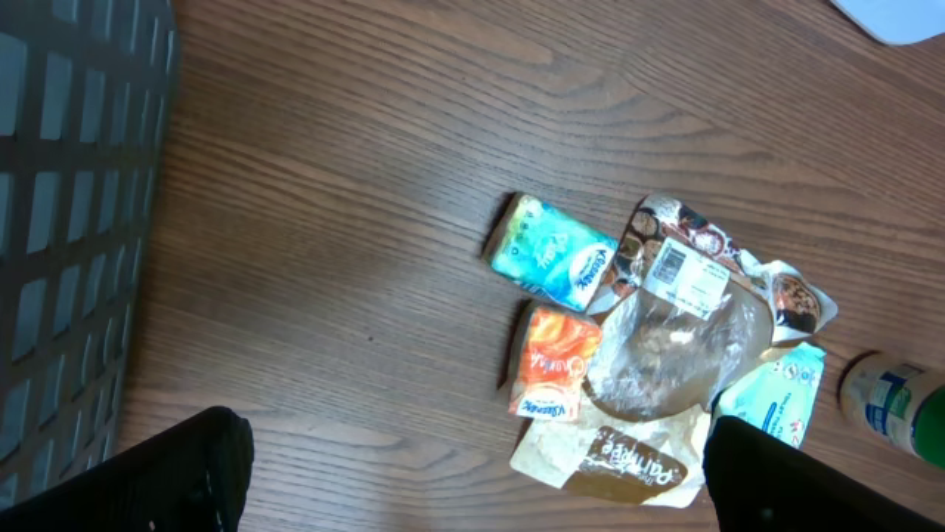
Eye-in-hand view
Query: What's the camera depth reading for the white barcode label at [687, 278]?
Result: About 0.326 m.
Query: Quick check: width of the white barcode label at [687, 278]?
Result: About 0.049 m.
